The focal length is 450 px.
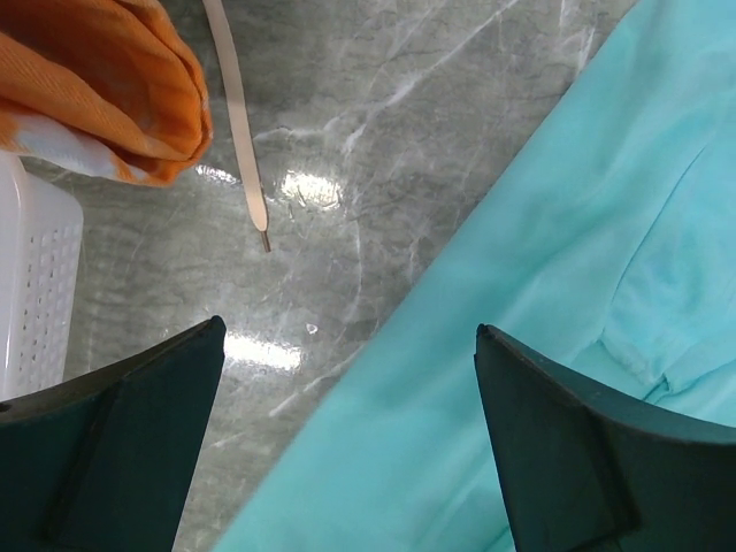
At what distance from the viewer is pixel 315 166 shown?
0.27 metres

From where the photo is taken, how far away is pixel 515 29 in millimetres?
259

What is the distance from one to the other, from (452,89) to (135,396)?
0.792 feet

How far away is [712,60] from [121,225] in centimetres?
36.6

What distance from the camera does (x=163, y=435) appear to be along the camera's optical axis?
10.6cm

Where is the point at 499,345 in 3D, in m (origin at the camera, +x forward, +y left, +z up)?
(0.123, -0.036, -0.018)

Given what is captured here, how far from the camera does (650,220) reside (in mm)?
269

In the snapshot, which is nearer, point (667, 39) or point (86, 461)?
point (86, 461)

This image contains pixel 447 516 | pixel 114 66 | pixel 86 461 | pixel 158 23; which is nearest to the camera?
pixel 86 461

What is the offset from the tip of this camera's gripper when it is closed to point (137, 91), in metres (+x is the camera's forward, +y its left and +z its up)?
(0.020, 0.081, 0.089)

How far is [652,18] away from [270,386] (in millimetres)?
321

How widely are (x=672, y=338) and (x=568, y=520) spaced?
0.821 feet

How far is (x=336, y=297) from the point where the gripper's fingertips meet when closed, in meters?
0.14

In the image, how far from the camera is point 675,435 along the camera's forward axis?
63mm

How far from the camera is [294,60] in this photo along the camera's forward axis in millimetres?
262

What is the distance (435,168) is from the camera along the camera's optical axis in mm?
273

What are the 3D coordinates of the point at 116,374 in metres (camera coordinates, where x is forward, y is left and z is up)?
(0.095, 0.053, -0.020)

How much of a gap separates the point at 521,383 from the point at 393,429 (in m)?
0.21

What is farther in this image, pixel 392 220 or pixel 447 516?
pixel 447 516

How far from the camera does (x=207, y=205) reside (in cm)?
27.6

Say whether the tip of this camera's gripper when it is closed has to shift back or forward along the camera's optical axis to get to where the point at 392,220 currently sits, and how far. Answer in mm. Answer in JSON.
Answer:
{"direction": "forward", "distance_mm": 129}

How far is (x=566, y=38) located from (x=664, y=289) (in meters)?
0.16

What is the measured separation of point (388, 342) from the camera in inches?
11.46

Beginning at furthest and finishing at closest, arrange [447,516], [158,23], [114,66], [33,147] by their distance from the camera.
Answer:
[447,516] > [114,66] > [158,23] > [33,147]

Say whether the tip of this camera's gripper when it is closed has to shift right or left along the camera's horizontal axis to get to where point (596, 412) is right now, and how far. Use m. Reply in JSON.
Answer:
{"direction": "right", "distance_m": 0.046}

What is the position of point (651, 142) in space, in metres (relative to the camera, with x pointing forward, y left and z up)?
(0.263, -0.169, 0.081)
